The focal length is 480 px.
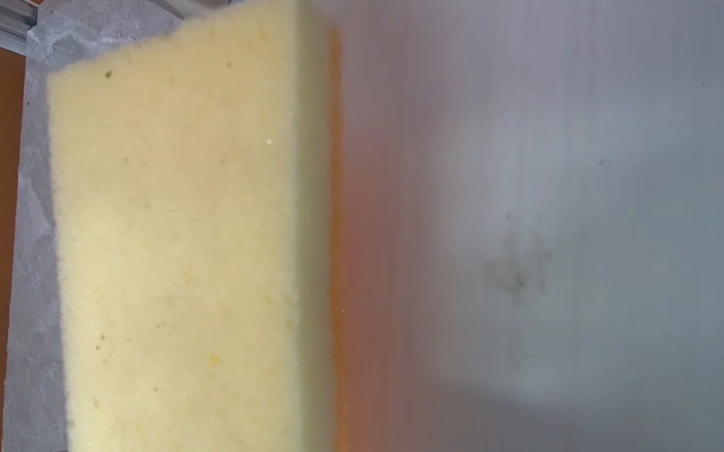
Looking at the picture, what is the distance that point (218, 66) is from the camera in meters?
0.09

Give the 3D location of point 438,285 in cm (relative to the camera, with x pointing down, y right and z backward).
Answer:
(1.4, 1.7, -11.8)

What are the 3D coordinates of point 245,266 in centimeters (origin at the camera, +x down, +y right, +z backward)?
(0.7, -2.3, -8.9)

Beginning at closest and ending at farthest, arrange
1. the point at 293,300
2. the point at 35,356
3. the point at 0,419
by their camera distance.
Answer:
the point at 293,300 → the point at 35,356 → the point at 0,419

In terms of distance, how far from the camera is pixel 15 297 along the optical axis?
407 mm

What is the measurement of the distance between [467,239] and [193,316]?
2.52 inches

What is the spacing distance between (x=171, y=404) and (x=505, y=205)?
3.27 inches

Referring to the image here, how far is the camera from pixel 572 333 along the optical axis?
4.00 inches

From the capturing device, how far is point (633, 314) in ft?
0.32

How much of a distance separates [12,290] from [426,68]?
46.1 cm

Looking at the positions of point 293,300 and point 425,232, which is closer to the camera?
point 293,300

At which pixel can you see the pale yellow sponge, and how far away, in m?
(194, 297), 0.093 m

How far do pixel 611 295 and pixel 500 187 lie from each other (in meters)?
0.03

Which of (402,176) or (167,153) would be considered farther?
(402,176)

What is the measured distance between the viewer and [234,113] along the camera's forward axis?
9.2cm

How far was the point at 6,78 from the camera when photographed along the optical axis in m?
0.47

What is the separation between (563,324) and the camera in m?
0.10

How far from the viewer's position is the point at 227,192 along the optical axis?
91mm
